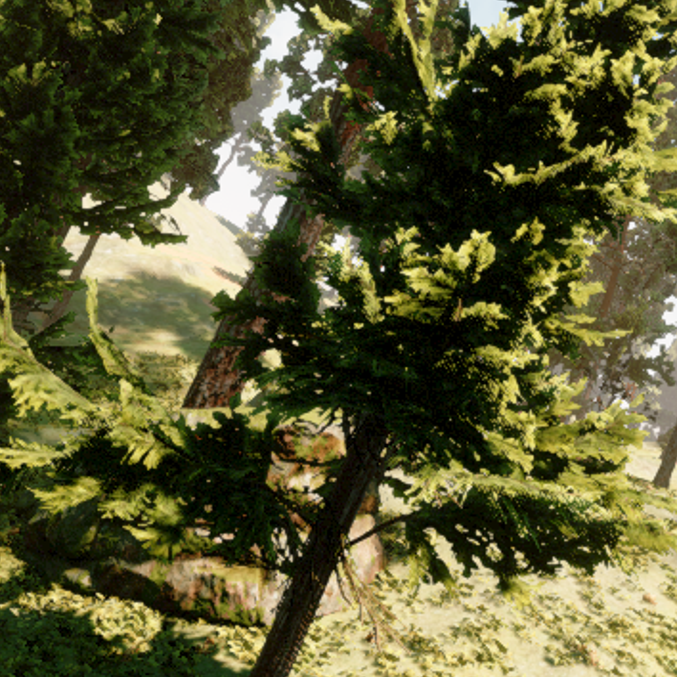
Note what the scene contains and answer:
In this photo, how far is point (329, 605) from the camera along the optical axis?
54.7ft

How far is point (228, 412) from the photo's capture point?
17.2 metres

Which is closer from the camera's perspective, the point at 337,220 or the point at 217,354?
the point at 337,220

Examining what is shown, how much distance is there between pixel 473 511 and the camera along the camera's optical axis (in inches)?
368

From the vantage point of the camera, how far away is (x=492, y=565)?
895 cm

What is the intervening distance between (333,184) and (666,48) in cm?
545

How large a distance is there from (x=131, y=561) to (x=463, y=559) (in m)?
10.9

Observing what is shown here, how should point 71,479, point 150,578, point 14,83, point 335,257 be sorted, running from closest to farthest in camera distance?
point 335,257, point 71,479, point 14,83, point 150,578

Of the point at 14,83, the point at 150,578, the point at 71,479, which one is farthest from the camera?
the point at 150,578

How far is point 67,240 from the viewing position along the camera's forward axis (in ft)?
179

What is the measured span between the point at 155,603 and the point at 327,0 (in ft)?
83.5

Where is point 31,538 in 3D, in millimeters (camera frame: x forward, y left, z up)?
(18354, 8496, -5500)

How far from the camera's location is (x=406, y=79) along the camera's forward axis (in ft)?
28.6

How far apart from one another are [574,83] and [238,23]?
38.1m

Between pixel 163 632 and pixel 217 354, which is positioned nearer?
pixel 163 632

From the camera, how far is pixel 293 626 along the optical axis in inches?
355

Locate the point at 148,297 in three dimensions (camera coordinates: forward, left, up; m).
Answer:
(48.83, 14.56, 3.42)

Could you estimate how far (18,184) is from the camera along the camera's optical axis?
14.4 metres

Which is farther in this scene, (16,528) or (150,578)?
(16,528)

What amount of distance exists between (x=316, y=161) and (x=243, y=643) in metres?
11.4

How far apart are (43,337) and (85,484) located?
9.18m

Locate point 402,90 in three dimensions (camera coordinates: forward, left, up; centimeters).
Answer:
(903, -100, 380)

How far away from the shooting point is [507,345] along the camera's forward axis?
19.4 feet
